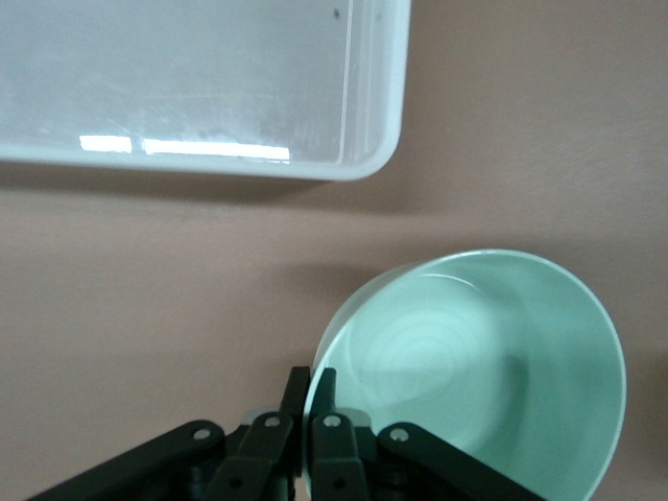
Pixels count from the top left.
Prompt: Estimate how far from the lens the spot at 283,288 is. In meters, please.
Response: 0.220 meters

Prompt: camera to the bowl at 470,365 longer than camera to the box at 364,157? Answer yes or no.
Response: Yes

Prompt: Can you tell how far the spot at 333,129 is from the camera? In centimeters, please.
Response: 21.1 centimeters

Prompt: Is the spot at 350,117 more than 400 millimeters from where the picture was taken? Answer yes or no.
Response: No

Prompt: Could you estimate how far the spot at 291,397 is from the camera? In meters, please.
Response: 0.136 meters

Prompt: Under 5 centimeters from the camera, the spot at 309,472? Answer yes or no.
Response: No

